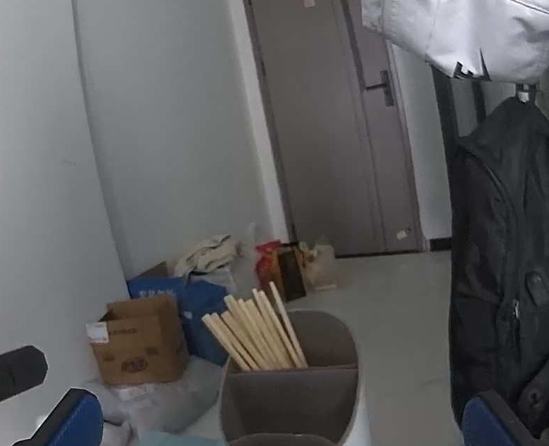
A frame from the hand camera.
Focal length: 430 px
What's farther from the viewpoint: the spot at 170,333 or the spot at 317,76? The spot at 317,76 is deeper.
What's farther from the viewpoint: the spot at 172,15 or the spot at 136,351? The spot at 172,15 is deeper.
What's farther from the viewpoint: the spot at 96,221 or the spot at 398,70? The spot at 398,70 is deeper.
Depth to the spot at 116,362, please. Use meters. Approximately 1.20 m.
What's the length of the vector from the spot at 136,351 to the spot at 172,15? Use meters. About 1.60 m apart.
Length of the straight line joining the spot at 317,76 and the spot at 96,221? Use meters. Approximately 1.64 m.
